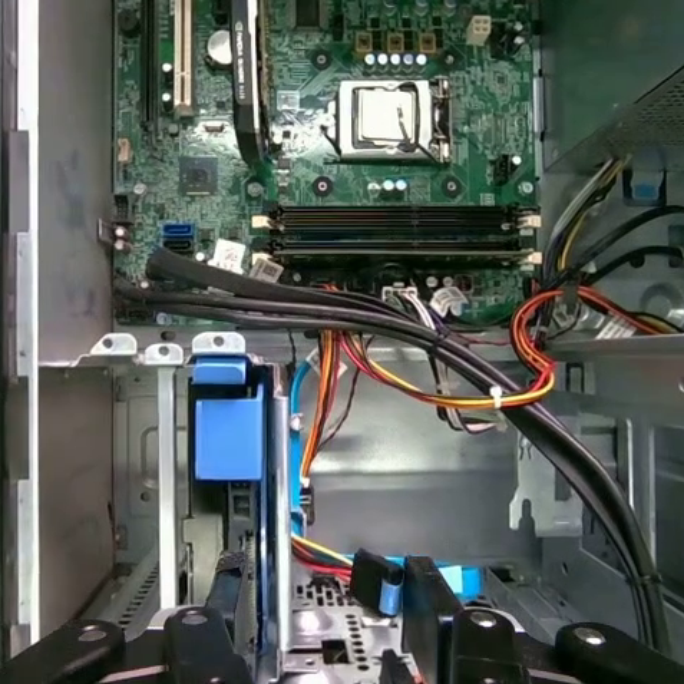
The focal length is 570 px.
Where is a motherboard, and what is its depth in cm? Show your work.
Location: (304, 142)
Edges: (115, 161), (535, 161)
Span in pixels = 535 - 115 = 420 px
Physical span ≈ 24.4 cm
Depth = focal length * physical span / span in pixels = 570 * 24.4 / 420 = 33.1 cm
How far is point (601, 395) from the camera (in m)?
0.265
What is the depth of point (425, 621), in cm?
12.0
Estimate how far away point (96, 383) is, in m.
0.307
